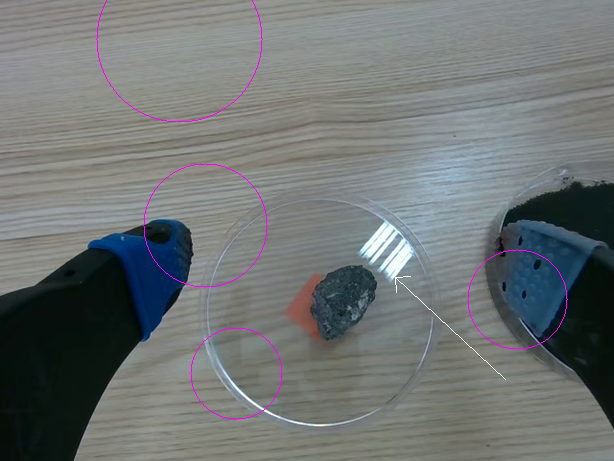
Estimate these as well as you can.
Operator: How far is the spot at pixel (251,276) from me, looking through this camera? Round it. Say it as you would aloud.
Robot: Sixteen centimetres
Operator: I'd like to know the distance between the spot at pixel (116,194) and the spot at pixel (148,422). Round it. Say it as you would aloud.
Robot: Ten centimetres
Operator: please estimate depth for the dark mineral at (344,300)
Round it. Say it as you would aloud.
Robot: Fourteen centimetres
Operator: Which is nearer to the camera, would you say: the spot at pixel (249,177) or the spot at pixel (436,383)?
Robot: The spot at pixel (436,383)
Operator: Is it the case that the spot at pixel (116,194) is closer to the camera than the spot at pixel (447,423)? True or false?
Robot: False
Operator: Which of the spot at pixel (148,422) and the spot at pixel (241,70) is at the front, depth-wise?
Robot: The spot at pixel (148,422)
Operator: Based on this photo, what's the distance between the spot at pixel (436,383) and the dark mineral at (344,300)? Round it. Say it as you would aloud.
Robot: Five centimetres
